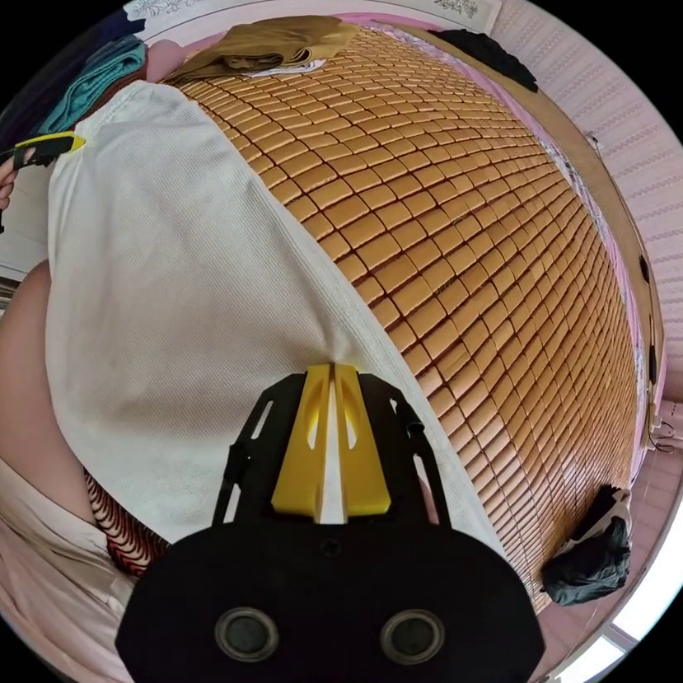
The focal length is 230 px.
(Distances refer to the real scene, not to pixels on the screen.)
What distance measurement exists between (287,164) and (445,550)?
29.6 centimetres

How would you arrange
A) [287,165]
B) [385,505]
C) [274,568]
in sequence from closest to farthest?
[274,568] < [385,505] < [287,165]

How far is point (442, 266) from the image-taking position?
0.724ft

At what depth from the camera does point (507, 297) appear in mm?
234

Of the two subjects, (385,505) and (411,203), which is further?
(411,203)

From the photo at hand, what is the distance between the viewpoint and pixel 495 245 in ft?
0.784

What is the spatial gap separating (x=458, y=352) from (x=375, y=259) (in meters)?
0.121

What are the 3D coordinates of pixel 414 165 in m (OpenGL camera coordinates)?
(0.087, 0.210, -0.225)

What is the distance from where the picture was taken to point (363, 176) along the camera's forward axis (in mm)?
214

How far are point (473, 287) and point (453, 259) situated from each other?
3.6 cm

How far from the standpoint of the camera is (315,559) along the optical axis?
1.45 inches

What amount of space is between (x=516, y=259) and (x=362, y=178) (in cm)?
21.1

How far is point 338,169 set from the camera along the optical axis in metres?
0.209

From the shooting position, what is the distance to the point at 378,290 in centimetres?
20.5

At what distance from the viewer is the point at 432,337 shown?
0.212m

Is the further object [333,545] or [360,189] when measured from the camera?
[360,189]

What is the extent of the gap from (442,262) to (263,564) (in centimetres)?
25.8

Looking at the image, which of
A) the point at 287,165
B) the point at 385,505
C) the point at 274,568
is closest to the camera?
the point at 274,568

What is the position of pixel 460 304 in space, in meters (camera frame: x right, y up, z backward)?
(0.123, 0.040, -0.221)

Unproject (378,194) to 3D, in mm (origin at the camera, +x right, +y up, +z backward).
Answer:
(39, 153, -214)

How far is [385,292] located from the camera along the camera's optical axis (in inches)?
8.13

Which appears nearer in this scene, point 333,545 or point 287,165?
point 333,545

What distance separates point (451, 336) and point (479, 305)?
2.11 inches
